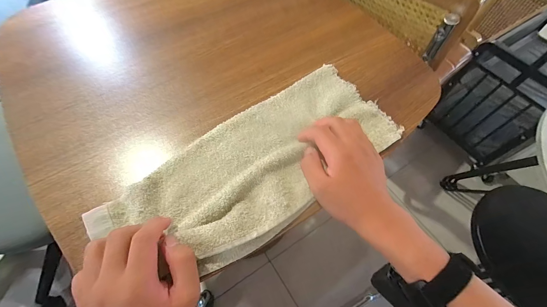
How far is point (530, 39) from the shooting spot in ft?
4.46

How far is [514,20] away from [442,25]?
4.732 ft

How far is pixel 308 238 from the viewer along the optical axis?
969mm

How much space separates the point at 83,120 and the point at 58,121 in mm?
28

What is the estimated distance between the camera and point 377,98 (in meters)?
0.38

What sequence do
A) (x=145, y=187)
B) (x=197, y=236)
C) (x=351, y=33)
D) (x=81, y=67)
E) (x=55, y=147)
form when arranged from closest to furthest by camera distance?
(x=197, y=236) < (x=145, y=187) < (x=55, y=147) < (x=81, y=67) < (x=351, y=33)

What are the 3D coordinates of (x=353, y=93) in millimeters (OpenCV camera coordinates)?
(119, -89, 381)

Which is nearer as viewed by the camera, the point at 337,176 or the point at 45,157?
the point at 337,176

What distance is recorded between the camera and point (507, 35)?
1.43m

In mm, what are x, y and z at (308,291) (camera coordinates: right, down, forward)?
(127, 496, 917)

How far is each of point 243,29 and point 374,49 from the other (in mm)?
234

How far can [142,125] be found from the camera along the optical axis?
336mm

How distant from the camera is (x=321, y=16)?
495 mm

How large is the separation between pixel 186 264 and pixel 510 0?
199.9 cm

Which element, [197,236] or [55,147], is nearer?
[197,236]

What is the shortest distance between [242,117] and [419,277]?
0.27 m

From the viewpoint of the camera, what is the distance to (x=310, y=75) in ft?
1.28

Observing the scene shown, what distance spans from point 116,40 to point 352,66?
39.6cm

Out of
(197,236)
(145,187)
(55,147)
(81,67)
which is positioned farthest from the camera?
(81,67)

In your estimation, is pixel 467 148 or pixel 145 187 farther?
pixel 467 148

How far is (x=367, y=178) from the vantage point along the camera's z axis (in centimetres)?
26.9

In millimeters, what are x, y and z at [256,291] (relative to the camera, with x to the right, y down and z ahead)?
(-61, 499, 922)

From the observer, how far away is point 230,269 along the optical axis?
0.93 m
